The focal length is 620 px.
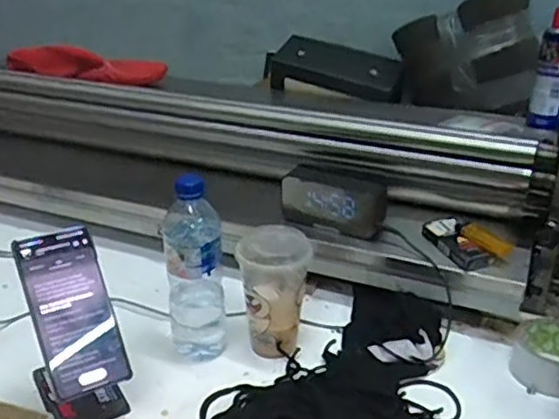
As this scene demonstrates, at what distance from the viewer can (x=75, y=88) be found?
1.102 m

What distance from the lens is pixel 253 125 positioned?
0.924m

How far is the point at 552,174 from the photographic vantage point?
767mm

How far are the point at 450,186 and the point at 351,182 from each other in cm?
13.7

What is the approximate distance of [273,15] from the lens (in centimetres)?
129.7

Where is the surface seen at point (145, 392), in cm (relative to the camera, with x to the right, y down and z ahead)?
(-15.1, 20.6, 69.0)

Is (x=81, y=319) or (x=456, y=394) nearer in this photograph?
(x=81, y=319)

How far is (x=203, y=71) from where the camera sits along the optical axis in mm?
1495

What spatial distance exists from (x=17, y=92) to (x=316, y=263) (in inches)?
26.48

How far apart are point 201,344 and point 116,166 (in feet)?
1.544

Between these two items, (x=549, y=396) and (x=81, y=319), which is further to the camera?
(x=549, y=396)

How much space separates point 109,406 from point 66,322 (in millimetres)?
121

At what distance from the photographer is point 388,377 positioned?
0.687 meters

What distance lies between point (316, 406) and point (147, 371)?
0.225 meters

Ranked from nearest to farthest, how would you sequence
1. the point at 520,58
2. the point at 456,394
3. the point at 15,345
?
the point at 456,394, the point at 15,345, the point at 520,58

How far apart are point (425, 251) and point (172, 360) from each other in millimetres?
342

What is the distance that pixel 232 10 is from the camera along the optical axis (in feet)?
4.484

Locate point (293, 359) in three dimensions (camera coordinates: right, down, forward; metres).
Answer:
(0.016, 0.179, 0.729)

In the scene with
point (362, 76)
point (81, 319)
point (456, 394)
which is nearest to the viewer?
point (81, 319)

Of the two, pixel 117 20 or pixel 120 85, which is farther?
pixel 117 20

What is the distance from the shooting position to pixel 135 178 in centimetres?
110.1

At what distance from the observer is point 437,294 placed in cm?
76.9

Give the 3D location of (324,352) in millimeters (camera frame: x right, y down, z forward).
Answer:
(55, 175, 745)
